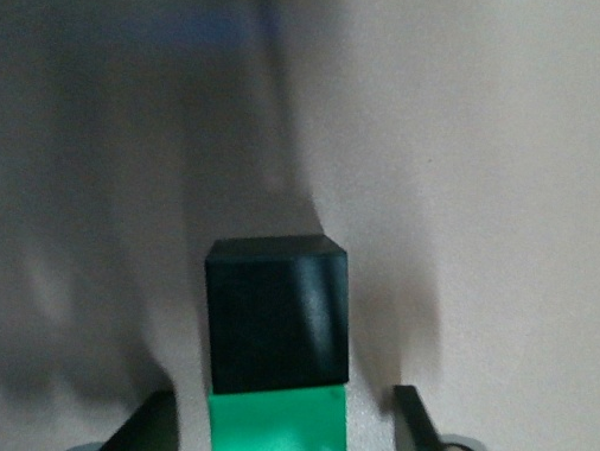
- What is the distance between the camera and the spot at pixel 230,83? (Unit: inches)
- About 5.6 inches.
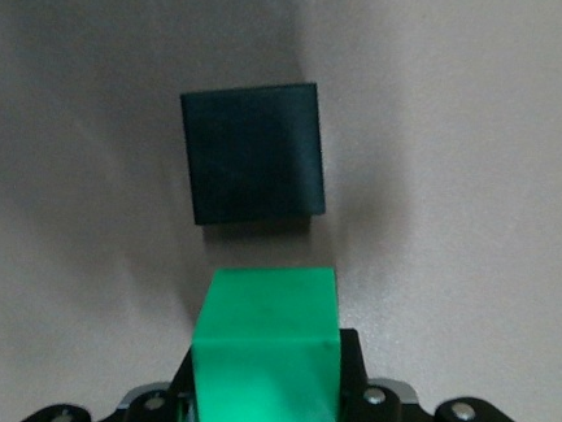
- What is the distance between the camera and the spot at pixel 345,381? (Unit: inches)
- About 5.1 inches.
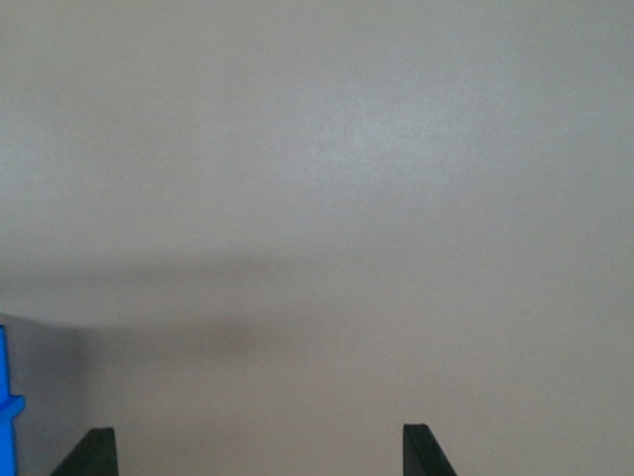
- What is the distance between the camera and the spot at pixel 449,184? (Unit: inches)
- About 24.2 inches.
